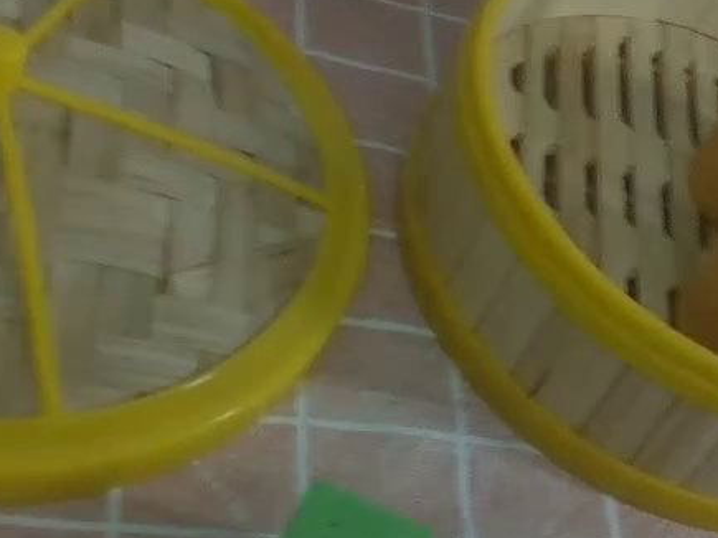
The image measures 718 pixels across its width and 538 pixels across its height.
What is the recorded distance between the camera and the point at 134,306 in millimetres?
416

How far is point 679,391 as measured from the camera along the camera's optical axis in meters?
0.418

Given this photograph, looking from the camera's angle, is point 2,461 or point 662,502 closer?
point 2,461

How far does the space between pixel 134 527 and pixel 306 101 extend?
0.161 metres

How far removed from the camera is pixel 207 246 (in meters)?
0.437

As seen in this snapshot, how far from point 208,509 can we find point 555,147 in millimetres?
175

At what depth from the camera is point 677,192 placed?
51.1 cm

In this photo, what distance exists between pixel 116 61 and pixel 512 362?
146 millimetres

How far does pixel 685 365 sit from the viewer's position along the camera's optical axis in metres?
0.413

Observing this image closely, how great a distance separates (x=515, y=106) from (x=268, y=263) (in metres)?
0.111

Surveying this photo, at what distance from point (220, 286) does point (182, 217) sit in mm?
23

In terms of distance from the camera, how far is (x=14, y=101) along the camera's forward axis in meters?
0.431

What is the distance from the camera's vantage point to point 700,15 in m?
0.568

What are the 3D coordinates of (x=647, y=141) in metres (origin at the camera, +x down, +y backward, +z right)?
(-0.046, -0.525, 0.102)

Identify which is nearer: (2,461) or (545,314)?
(2,461)

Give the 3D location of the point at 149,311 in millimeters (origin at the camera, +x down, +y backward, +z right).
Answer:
(12, -418, -55)

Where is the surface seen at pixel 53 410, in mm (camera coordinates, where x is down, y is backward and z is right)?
(36, -394, -75)

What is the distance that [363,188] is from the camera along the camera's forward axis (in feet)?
1.589

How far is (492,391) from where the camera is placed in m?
0.461

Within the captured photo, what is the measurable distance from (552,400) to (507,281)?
0.039 metres

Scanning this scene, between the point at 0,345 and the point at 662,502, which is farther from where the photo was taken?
the point at 662,502
